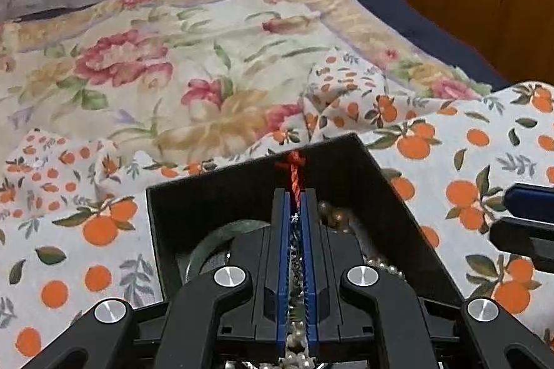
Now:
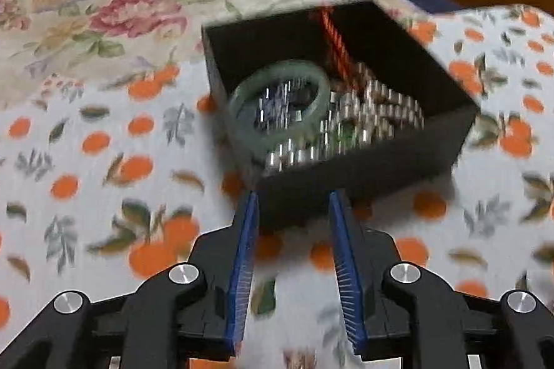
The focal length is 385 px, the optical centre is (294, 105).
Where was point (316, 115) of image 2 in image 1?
hidden
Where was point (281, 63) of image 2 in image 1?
[247, 213]
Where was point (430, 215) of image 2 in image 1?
out of view
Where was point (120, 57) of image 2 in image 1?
[104, 110]
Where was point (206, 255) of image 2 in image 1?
on the gripper
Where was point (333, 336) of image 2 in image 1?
out of view
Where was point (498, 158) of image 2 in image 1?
hidden
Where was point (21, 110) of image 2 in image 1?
out of view
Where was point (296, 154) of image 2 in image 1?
hidden
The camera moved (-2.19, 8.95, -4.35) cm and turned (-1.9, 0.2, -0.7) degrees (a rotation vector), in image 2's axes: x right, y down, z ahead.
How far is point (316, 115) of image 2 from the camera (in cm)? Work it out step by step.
In image 1: hidden, so can't triangulate
Depth ≈ 22.6 cm
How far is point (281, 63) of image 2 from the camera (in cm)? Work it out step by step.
In image 1: (247, 213)
Lens distortion: small
Without the rotation = (247, 213) rotated by (1.9, -0.2, 0.7) degrees = (245, 199)
Disparity in y = 199 - 63 = 136 px
Pixels from centre = 199 - 105 = 94 px
Depth = (focal length · move down - pixels from centre · move ahead) / disparity = (385 · 8.95 - 94 · (-4.35)) / 136 = (3445.75 - (-408.9)) / 136 = 3854.65 / 136 = 28.3 cm
